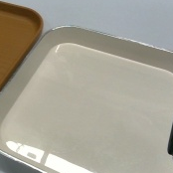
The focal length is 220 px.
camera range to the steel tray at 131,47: 226 mm
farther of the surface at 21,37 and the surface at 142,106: the surface at 21,37
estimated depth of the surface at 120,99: 200 mm
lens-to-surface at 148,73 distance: 222 mm
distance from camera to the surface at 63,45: 235 mm
